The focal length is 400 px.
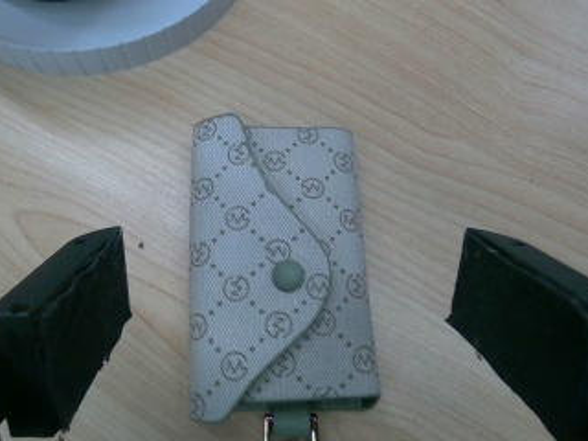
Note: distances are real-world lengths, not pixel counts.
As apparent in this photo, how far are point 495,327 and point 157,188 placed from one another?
13.0cm

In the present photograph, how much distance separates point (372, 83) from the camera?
7.53 inches

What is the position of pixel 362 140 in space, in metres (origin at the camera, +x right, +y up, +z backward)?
(0.030, 0.036, -0.182)

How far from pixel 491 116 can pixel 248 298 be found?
0.144m

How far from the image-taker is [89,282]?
2.84 inches

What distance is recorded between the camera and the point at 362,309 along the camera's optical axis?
0.139 meters

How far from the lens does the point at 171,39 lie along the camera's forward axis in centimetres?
17.6

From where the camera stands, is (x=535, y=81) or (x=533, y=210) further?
(x=535, y=81)

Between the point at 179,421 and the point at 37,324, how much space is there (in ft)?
0.320

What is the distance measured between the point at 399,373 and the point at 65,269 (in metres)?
0.126

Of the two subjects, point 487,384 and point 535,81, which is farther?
point 535,81

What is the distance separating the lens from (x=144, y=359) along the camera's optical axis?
0.468ft

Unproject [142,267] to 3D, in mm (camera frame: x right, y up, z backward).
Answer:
(-60, -19, -152)

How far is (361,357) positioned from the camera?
13.3cm

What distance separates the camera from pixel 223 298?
0.129 meters

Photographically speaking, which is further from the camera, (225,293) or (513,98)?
(513,98)

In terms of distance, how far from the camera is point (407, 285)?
0.165 m

